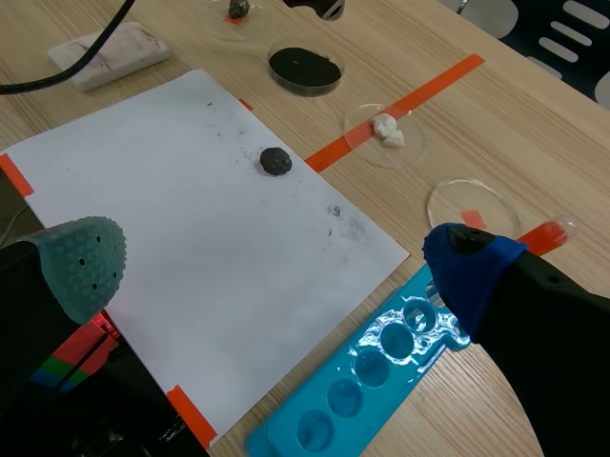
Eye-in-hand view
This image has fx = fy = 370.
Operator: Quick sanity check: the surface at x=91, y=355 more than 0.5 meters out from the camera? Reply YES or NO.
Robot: NO
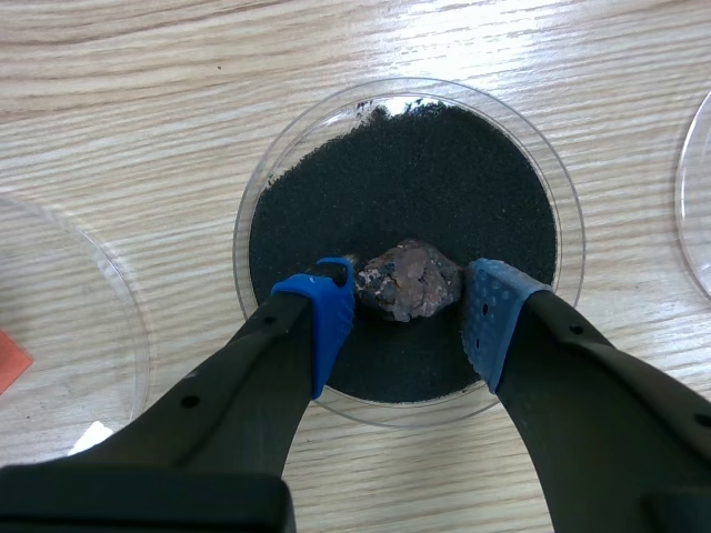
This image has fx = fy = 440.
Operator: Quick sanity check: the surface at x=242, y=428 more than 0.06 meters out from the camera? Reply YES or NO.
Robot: YES
